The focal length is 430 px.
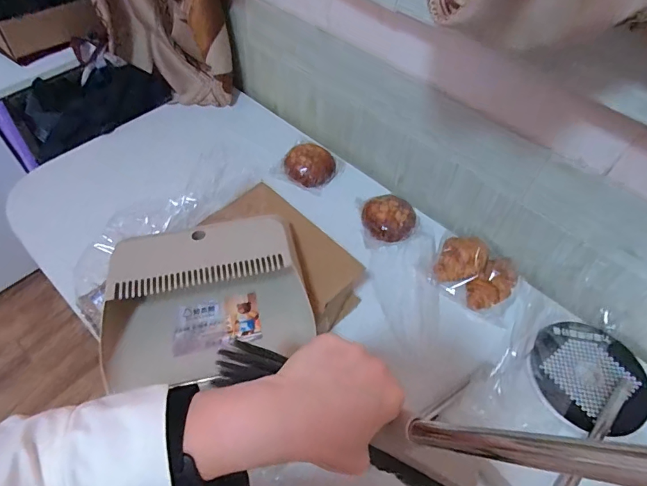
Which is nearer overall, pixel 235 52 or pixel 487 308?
pixel 487 308

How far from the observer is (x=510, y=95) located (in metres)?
0.633

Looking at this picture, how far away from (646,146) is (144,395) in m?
0.627

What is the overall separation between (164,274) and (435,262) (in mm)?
457

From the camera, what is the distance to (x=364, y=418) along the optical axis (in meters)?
0.279

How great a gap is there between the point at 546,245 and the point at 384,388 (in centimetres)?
56.8

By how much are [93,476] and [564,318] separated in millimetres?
726

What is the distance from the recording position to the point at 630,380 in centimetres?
65.6

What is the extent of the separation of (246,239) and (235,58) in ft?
2.037

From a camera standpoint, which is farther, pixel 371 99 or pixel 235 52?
pixel 235 52

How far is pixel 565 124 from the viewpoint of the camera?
0.597 meters

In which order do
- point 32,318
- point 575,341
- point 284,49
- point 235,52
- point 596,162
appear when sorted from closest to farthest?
point 596,162 → point 575,341 → point 284,49 → point 235,52 → point 32,318

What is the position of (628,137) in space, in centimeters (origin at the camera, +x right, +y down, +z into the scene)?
(39.4, -13.6, 55.0)

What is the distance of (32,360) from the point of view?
4.587 feet

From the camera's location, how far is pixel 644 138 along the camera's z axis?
53.5 centimetres

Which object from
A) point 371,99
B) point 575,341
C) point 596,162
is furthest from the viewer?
point 371,99

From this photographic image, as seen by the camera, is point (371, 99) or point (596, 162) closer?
point (596, 162)

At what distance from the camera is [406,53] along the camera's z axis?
27.84 inches

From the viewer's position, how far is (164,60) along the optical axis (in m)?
1.093

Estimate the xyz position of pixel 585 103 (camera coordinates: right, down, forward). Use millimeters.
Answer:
(350, -186, 568)

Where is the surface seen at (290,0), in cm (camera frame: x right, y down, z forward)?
(-6.3, -46.6, 81.7)

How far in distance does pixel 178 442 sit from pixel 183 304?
1.224 feet

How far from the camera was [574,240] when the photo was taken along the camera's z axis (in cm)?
68.1
